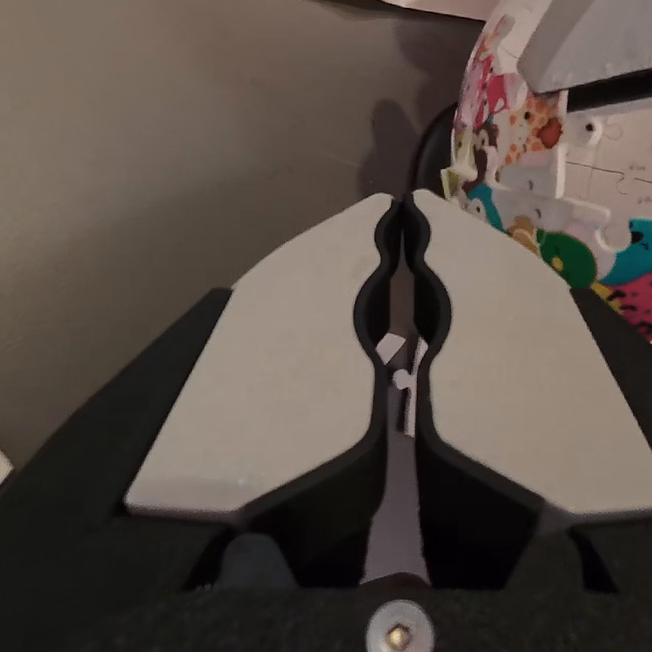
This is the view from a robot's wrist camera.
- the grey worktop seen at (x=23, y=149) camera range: 5.2 inches
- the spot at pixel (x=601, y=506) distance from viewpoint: 2.5 inches
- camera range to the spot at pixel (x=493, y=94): 4.4 inches
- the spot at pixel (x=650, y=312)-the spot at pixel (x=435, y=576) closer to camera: the spot at pixel (x=650, y=312)
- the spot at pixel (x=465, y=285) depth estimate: 3.7 inches
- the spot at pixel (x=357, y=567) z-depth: 6.1 inches
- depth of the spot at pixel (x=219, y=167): 5.9 inches
